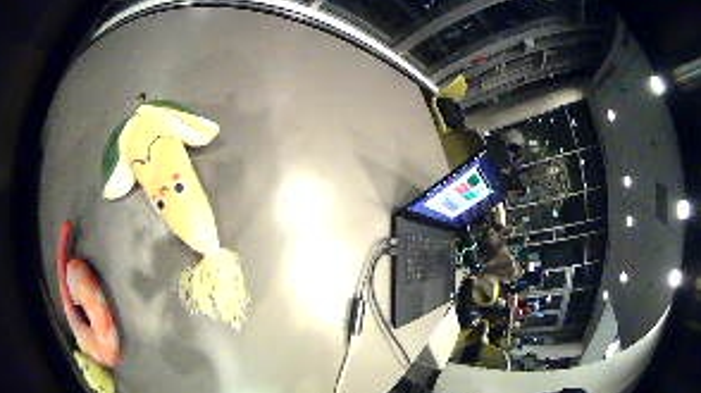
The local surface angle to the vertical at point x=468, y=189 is 22°.
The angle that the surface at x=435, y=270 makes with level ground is 1°.
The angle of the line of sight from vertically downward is 42°.
